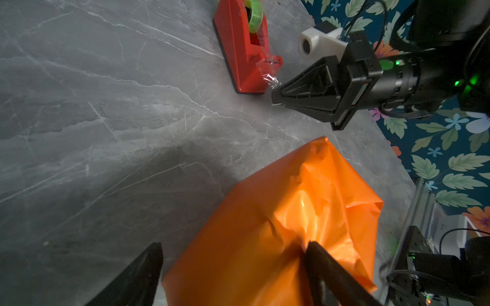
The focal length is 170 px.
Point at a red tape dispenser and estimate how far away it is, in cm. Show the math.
Position in the image: (239, 20)
Edge pixels: (223, 53), (268, 37)
Apparent span = sqrt((268 - 223)^2 + (53 - 37)^2) = 48 px
Actual span: about 7.4 cm
Distance from the camera = focal length * actual span / apparent span = 170 * 7.4 / 48 = 26.2 cm
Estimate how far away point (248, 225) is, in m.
0.099
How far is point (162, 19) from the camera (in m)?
0.258
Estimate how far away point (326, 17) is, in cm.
65.0
